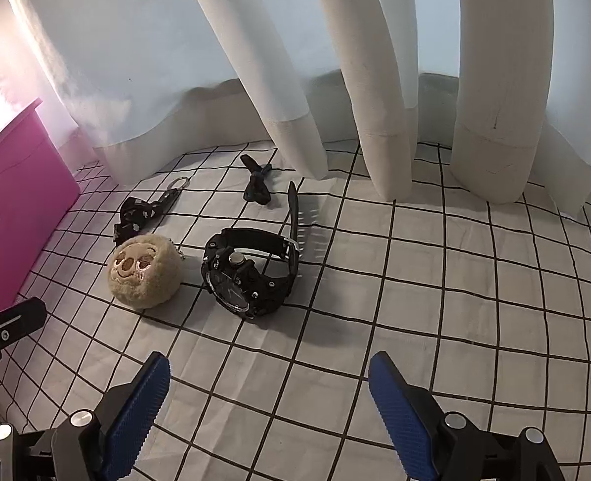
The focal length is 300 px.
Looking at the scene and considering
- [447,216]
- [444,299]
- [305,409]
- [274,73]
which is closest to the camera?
[305,409]

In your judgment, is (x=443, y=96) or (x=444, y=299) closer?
(x=444, y=299)

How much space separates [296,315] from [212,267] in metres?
0.069

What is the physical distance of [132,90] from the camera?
29.9cm

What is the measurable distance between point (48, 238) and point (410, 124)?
1.635ft

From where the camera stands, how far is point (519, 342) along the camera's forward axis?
165mm

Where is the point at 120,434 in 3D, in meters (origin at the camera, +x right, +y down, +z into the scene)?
(-0.047, 0.051, 0.059)

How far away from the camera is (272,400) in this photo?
0.174m

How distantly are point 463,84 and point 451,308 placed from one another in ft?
0.589

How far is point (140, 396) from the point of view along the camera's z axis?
0.076 meters

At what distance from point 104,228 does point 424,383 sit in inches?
14.96

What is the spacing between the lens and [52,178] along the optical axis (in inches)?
13.67

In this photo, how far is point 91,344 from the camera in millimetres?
222

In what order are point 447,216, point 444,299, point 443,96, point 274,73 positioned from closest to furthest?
point 444,299 < point 274,73 < point 447,216 < point 443,96

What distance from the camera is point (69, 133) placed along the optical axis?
432mm

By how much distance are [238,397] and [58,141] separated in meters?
0.561

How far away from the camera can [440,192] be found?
0.876 feet

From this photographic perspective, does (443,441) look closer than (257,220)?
Yes

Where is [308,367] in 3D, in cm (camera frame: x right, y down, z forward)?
(0.9, 8.2, 18.5)

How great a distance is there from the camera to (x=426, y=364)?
0.565 feet

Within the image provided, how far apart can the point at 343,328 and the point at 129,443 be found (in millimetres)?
159

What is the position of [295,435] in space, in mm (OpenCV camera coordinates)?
(2, 117, 157)

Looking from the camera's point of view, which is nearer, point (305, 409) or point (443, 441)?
point (443, 441)
